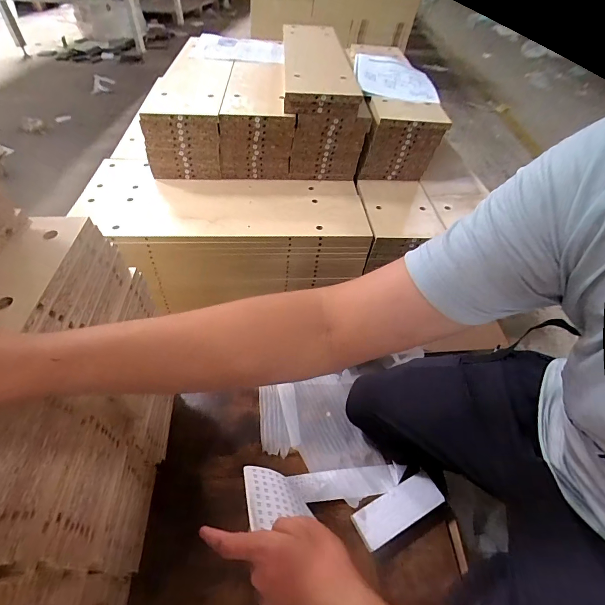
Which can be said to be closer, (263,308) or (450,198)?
(263,308)

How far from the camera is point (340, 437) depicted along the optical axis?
71.5cm

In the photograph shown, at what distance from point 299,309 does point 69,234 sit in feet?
0.90

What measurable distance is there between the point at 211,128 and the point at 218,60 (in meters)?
0.43

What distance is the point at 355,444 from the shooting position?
707 mm

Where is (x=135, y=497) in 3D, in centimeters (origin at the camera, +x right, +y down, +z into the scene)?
(-26.9, 31.4, 54.4)

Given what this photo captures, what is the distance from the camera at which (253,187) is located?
2.758 feet

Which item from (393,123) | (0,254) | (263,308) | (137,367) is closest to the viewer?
(137,367)

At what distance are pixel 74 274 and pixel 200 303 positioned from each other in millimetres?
441

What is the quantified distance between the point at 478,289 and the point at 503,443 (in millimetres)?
451

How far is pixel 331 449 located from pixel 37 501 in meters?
0.51

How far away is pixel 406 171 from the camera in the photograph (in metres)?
0.89

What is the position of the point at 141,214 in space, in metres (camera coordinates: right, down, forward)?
(-0.349, -0.191, 0.732)

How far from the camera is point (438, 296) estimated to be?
250 millimetres

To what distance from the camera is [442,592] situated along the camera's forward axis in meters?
0.54

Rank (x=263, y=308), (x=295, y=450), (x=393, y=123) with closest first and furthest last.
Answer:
(x=263, y=308), (x=295, y=450), (x=393, y=123)

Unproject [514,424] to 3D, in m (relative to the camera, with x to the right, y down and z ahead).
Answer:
(0.354, 0.205, 0.566)

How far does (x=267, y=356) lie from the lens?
0.28m

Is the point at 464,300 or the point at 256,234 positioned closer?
the point at 464,300

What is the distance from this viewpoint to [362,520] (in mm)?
602

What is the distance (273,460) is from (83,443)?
395mm

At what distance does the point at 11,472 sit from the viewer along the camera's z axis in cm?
27.4

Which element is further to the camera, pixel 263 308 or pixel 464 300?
pixel 263 308
